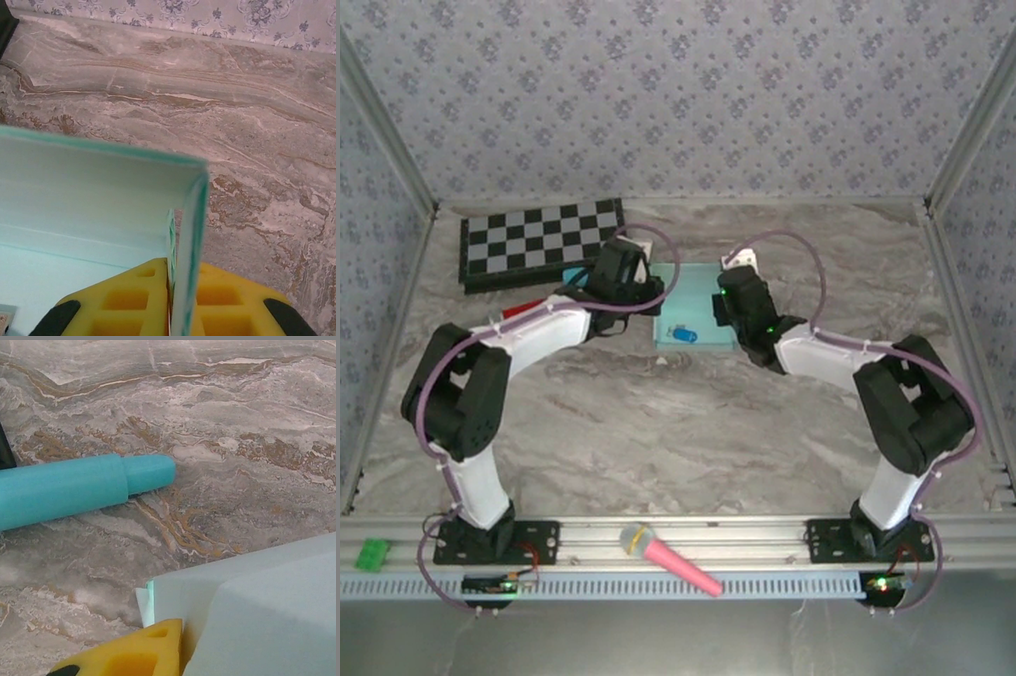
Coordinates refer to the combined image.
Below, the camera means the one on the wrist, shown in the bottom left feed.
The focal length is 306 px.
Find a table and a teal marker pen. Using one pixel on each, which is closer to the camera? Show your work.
Table: pixel (263, 436), depth ≈ 25.8 cm
Teal marker pen: pixel (38, 494), depth ≈ 16.6 cm
Comparison: 16.6 < 25.8
Closer: teal marker pen
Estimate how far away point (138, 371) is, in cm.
24.7
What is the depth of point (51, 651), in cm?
16.9
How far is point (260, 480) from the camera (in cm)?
24.3
